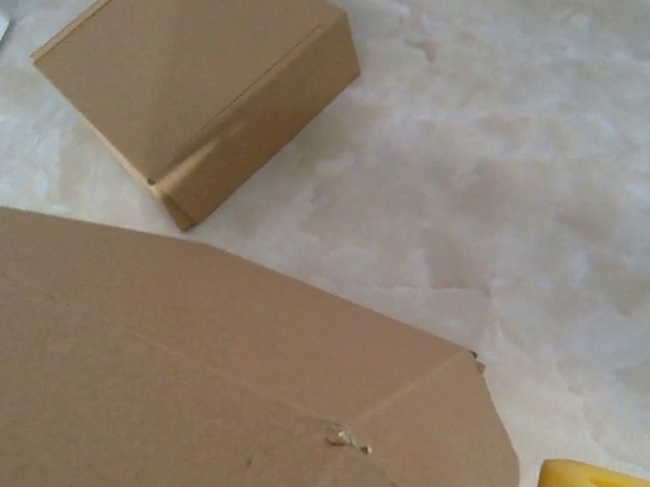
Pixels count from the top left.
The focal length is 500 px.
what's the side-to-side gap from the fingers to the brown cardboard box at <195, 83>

Left 10.2 cm

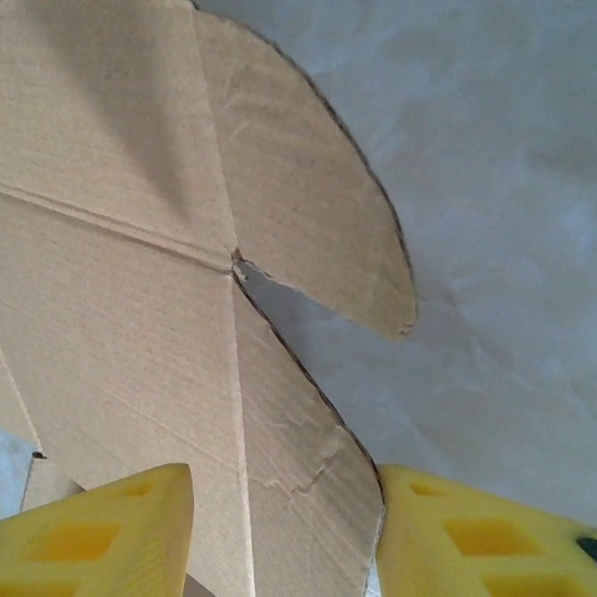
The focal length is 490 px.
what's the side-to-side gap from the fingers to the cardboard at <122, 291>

Left 4.2 cm

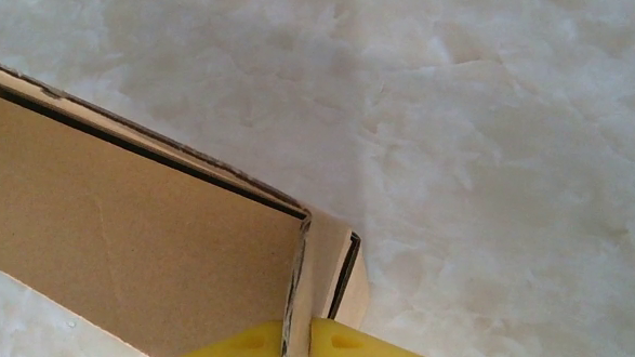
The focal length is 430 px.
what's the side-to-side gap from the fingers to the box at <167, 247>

Left 3.6 cm

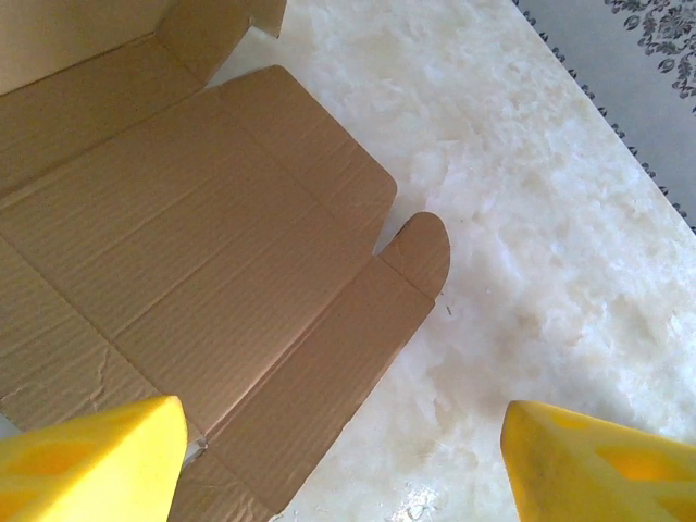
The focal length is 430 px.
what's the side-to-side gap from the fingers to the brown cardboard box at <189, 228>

Left 8.6 cm

